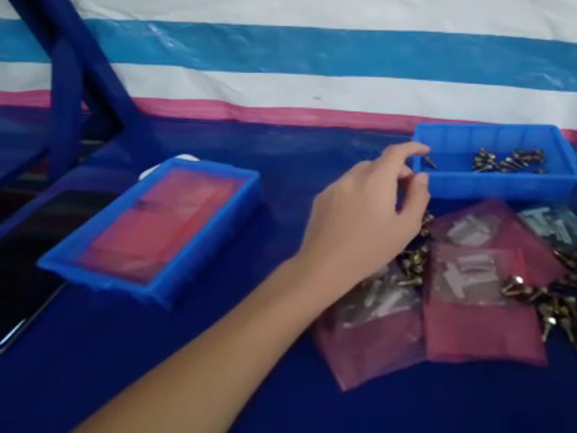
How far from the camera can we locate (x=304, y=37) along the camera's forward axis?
430 millimetres

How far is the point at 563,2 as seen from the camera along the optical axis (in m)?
0.309

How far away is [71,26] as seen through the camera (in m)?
0.464

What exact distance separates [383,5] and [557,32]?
17.8 cm

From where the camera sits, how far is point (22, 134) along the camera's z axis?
0.758 meters

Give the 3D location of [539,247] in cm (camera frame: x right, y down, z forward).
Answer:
(20.3, 3.7, 34.2)

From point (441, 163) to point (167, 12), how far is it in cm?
36.6

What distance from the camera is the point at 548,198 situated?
1.211 feet

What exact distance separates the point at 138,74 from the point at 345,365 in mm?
468

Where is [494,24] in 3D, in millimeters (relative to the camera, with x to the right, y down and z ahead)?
(198, -242, 350)

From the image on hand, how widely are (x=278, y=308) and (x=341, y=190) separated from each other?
10.2 centimetres

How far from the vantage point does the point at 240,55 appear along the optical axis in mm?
465

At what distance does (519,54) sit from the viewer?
370mm

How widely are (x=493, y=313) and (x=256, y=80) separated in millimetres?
392

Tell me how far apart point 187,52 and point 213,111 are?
0.356ft

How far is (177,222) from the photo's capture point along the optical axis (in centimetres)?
39.9

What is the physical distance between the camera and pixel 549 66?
370 mm

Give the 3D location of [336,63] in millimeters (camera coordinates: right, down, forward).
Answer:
(48, -220, 447)
